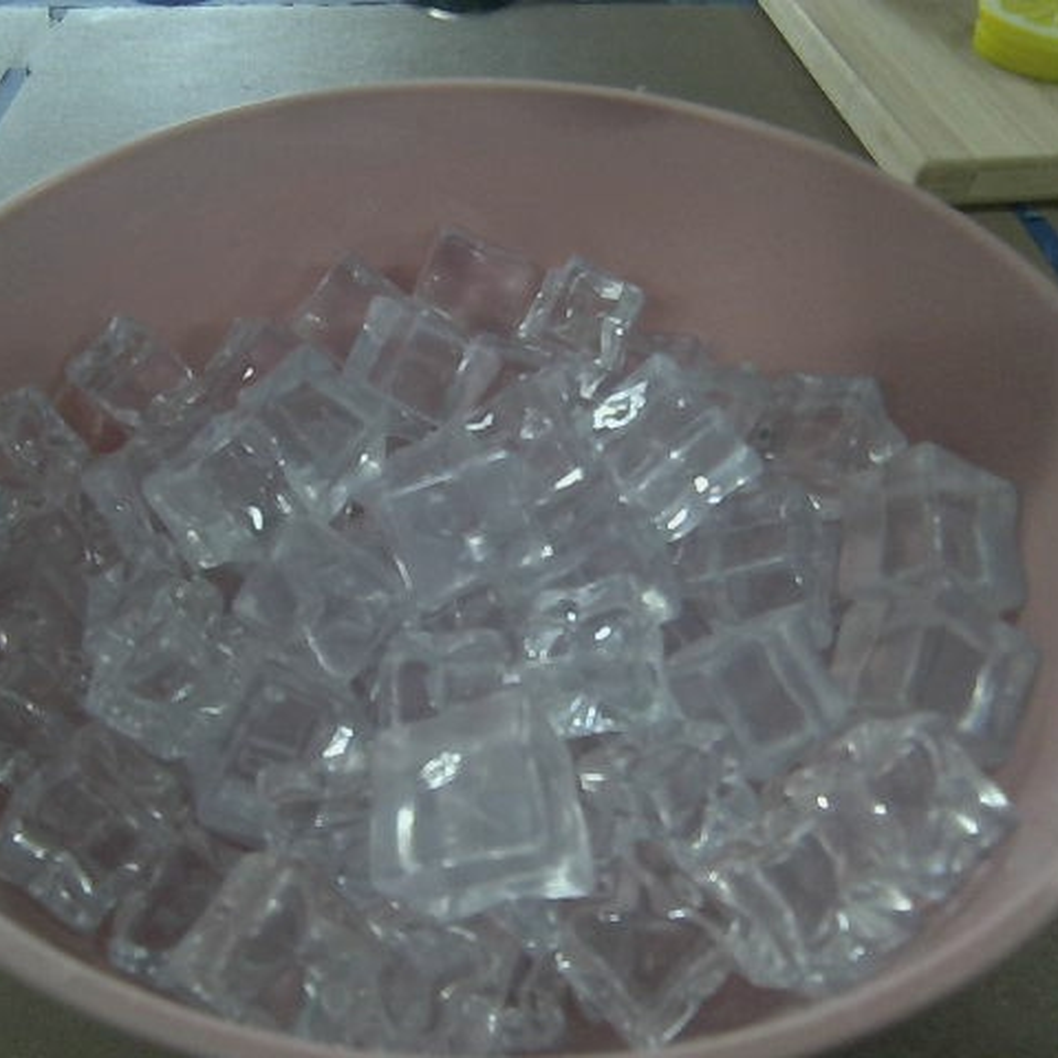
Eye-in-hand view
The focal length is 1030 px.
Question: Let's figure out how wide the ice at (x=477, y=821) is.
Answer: That'd be about 28 millimeters.

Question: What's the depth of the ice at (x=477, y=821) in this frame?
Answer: The depth is 140 millimeters.

